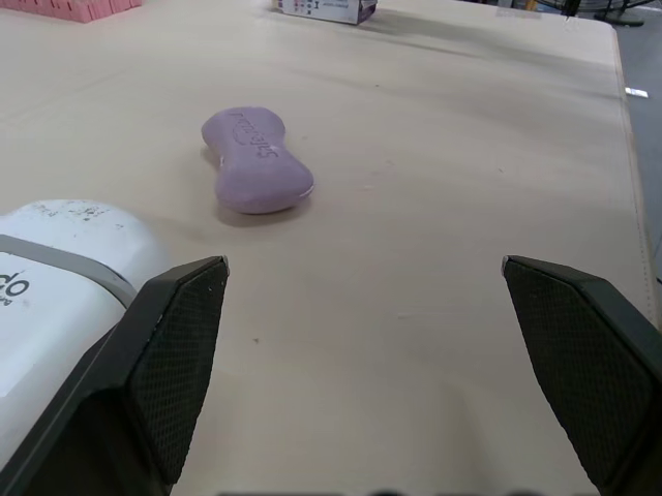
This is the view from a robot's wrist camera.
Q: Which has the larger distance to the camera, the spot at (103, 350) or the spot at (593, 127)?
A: spot at (593, 127)
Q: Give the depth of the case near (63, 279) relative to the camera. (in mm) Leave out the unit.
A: 112
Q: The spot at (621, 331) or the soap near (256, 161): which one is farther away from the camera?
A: soap near (256, 161)
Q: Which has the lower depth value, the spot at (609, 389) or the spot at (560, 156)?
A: spot at (609, 389)
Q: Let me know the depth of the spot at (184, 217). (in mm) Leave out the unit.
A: 209
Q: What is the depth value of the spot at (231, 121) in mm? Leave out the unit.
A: 239
